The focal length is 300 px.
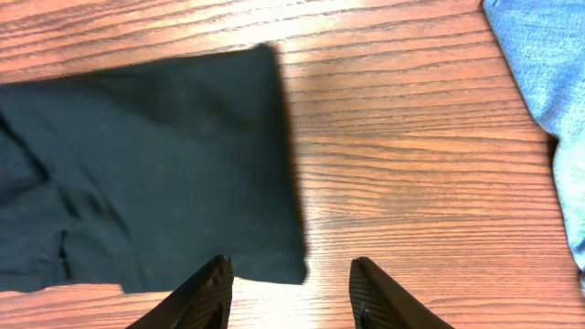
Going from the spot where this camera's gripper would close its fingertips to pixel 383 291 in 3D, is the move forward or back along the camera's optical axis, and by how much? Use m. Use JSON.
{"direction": "back", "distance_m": 0.027}

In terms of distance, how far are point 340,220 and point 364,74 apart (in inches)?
4.77

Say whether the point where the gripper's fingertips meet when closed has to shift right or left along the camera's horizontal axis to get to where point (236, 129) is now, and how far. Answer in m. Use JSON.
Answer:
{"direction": "left", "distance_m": 0.041}

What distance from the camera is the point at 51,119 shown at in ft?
0.763

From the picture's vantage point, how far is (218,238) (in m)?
0.268

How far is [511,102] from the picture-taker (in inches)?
8.23

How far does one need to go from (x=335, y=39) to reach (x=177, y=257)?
9.20 inches

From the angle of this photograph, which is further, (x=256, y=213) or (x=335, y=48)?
(x=256, y=213)

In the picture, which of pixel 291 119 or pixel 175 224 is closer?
pixel 291 119

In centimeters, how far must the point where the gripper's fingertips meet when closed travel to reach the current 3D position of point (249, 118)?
14.9

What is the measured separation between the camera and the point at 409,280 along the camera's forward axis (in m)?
0.275

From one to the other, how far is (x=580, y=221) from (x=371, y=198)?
0.164m

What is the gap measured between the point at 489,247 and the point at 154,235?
299mm

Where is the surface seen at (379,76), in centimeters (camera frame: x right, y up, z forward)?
(6.3, 6.1, 20.7)

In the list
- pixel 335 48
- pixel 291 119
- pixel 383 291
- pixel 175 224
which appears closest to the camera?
pixel 383 291

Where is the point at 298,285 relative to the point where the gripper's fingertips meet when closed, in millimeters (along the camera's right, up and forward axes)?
(8, -83, 190)

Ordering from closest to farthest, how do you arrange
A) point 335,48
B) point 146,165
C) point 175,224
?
point 335,48 < point 146,165 < point 175,224

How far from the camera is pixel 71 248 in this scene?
28.4 centimetres

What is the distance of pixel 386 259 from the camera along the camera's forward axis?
0.876 ft

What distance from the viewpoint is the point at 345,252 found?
26.7 centimetres

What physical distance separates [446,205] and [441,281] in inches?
3.20

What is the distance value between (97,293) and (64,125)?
182 mm

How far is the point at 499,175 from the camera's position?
0.756 feet

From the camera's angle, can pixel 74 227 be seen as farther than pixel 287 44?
Yes

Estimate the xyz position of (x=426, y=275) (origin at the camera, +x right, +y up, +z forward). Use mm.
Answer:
(126, -103, 271)

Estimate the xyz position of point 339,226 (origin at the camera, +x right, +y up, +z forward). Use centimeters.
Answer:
(4.3, -5.4, 25.7)

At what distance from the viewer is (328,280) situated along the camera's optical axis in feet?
0.920
